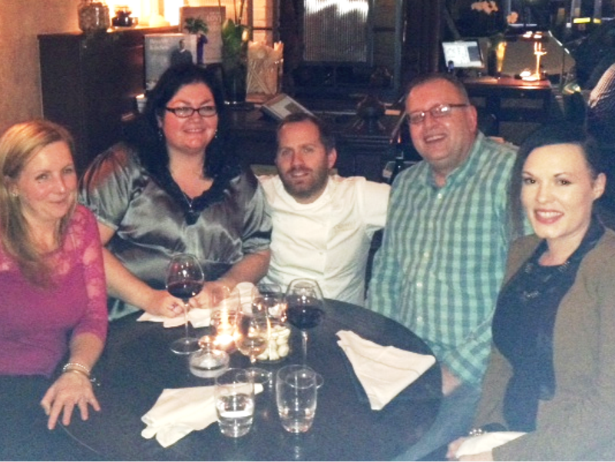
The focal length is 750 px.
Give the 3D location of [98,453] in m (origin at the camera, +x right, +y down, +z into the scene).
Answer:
(-0.38, 0.41, 1.36)

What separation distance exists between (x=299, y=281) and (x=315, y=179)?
687 mm

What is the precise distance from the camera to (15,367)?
1910 mm

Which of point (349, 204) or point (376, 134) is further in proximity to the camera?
point (376, 134)

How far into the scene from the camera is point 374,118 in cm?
355

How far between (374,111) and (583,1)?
205 centimetres

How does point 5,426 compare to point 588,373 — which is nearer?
point 588,373

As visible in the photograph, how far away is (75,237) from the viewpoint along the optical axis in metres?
2.04

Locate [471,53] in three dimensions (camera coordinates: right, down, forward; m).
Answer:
(1.34, -1.45, 6.13)

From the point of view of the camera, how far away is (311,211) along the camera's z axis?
7.99 feet

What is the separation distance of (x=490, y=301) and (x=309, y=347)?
0.59 meters

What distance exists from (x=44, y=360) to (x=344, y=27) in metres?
4.30

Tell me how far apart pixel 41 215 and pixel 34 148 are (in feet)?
0.60

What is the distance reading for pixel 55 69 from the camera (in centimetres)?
321

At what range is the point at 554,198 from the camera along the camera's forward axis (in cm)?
145

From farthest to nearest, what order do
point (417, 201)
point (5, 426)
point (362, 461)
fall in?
point (417, 201), point (5, 426), point (362, 461)

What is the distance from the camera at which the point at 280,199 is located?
8.15ft

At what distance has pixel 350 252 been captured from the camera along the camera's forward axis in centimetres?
247

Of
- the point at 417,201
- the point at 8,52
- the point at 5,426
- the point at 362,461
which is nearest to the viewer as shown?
the point at 362,461

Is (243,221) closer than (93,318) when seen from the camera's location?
No

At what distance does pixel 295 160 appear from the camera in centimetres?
237

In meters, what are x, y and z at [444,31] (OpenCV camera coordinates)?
(1.17, -1.71, 6.40)

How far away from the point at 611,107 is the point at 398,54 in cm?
479
